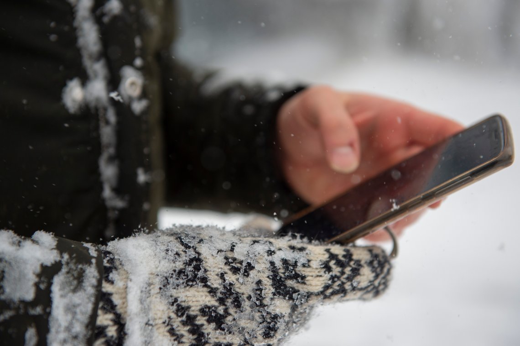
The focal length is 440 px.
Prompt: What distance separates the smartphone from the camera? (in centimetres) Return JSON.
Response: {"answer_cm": 27}

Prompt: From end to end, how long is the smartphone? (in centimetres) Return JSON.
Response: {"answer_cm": 16}

